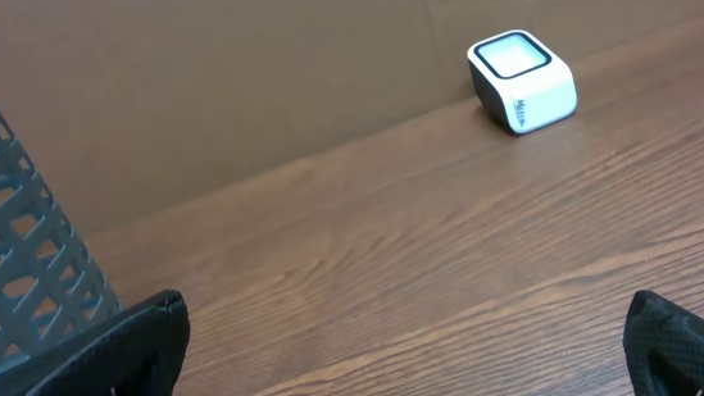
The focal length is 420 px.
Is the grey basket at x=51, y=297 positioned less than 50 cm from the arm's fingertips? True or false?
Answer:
true
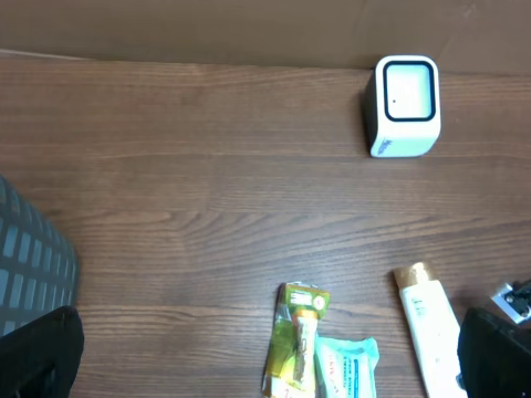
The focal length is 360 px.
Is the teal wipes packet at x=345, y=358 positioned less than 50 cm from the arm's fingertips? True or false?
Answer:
true
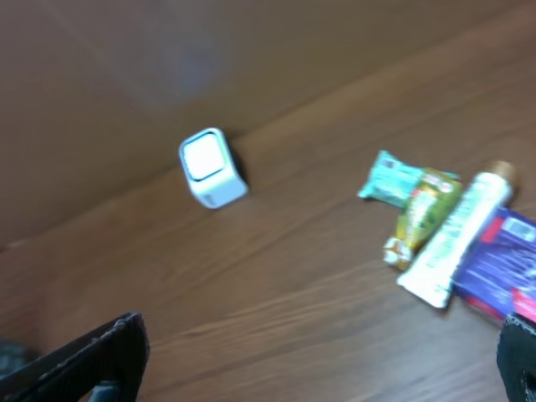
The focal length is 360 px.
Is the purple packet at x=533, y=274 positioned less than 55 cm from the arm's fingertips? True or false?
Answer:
true
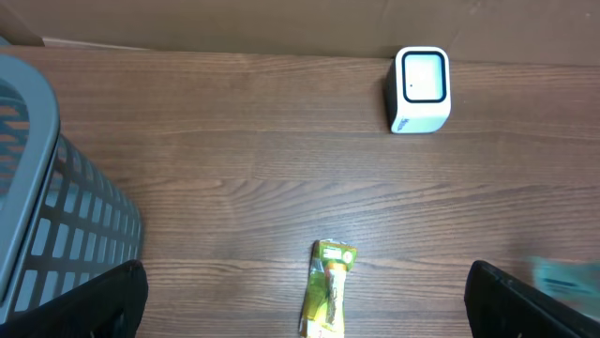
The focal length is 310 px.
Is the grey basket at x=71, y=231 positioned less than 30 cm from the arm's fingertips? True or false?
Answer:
true
